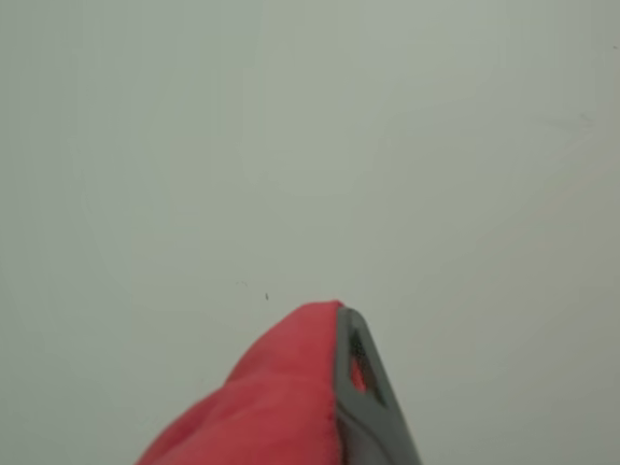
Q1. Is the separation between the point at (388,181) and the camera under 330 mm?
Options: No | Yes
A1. No

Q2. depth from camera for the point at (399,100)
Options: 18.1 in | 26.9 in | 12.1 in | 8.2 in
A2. 26.9 in

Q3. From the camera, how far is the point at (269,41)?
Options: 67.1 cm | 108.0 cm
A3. 67.1 cm

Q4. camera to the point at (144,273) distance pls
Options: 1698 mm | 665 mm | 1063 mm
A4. 665 mm

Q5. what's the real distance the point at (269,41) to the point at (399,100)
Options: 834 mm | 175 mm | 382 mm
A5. 175 mm

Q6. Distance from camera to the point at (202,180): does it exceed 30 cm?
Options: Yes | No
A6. Yes

